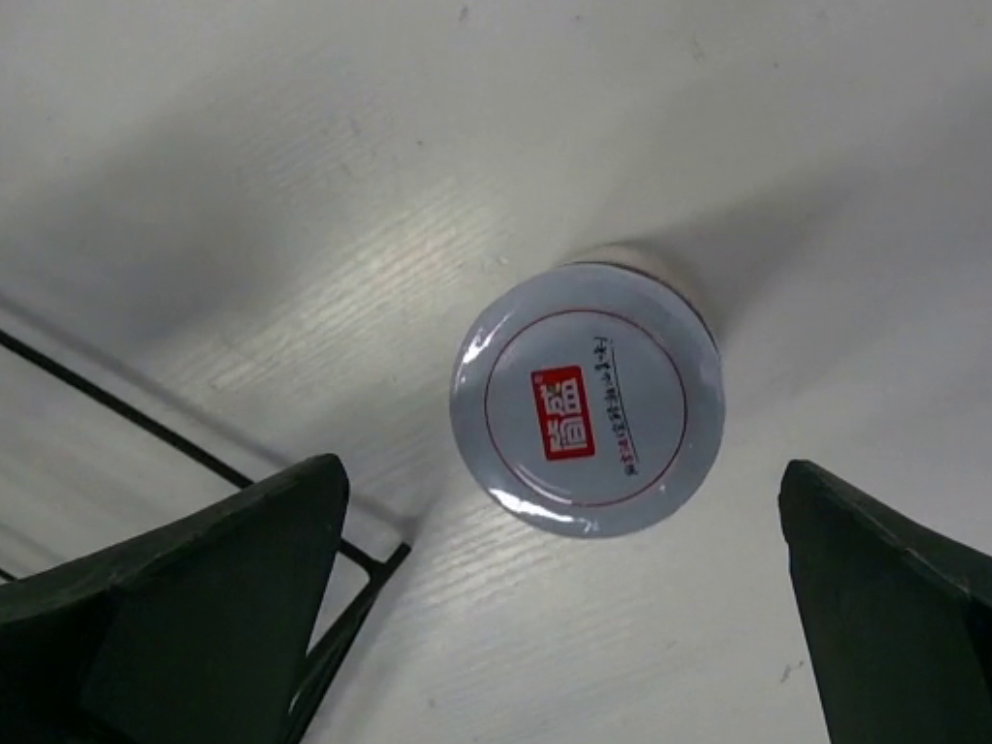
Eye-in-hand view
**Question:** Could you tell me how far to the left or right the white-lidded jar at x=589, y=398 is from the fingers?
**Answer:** right: 0.2 inches

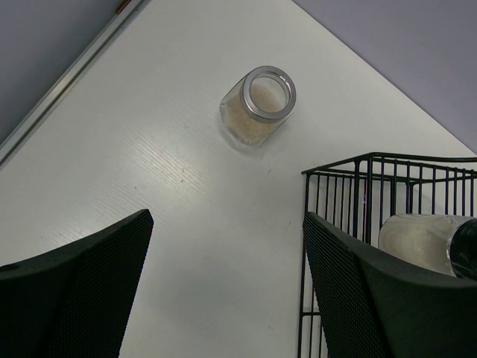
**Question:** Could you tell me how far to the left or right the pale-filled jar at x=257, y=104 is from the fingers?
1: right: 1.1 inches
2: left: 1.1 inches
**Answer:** 1: right: 1.1 inches

